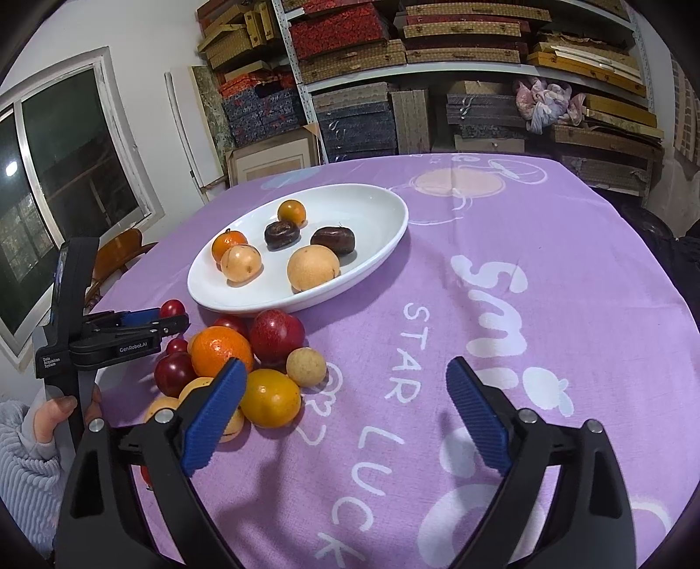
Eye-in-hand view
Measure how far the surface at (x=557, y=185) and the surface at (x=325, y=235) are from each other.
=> 420mm
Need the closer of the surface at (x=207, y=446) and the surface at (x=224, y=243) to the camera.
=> The surface at (x=207, y=446)
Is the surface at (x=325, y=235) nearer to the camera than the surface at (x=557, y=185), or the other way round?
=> The surface at (x=325, y=235)
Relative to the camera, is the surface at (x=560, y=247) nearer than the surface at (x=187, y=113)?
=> Yes
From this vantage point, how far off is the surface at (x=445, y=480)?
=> 108mm
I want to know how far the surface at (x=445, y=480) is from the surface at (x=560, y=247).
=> 258mm
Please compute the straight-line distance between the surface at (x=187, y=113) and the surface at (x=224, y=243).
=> 1525mm
